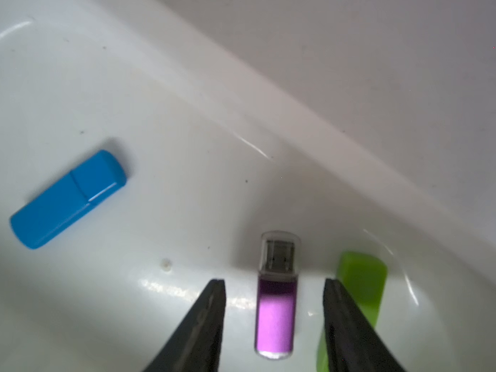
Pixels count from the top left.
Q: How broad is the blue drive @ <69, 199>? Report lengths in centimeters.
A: Roughly 1.8 cm.
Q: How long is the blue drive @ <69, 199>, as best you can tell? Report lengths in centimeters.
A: Roughly 5.3 cm.
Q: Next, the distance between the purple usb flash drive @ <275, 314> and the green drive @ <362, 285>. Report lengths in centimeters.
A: Roughly 3.9 cm.
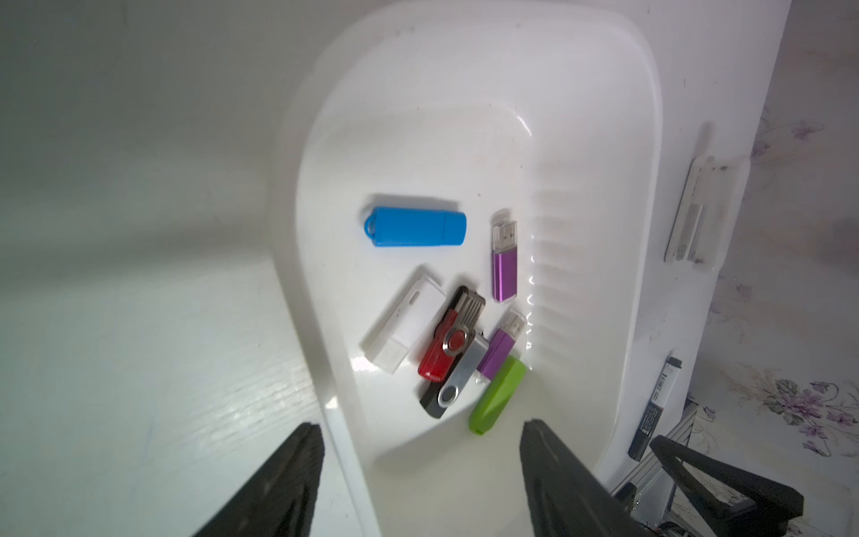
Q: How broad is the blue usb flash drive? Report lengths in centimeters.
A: Roughly 1.7 cm.
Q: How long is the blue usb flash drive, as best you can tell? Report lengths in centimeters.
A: Roughly 5.5 cm.
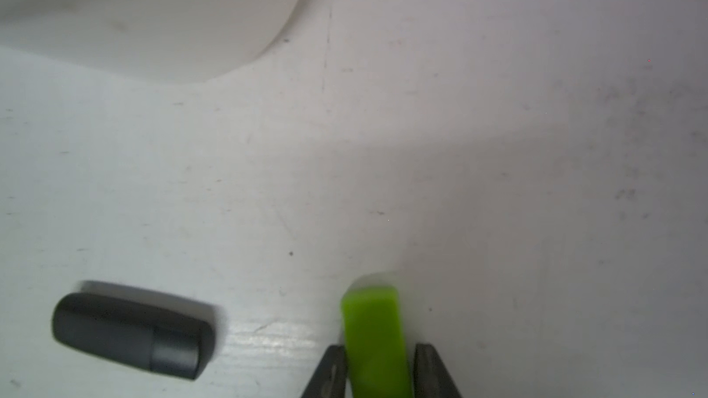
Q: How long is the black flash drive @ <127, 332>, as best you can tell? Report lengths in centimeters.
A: Roughly 5.2 cm.
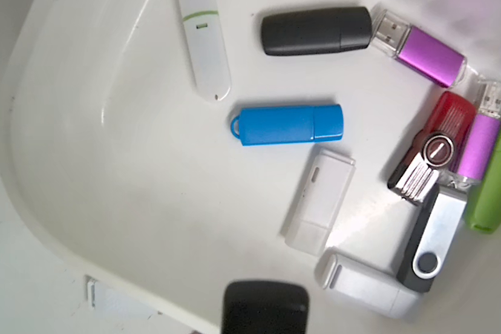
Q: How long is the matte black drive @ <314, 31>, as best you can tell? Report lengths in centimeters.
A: Roughly 5.4 cm.
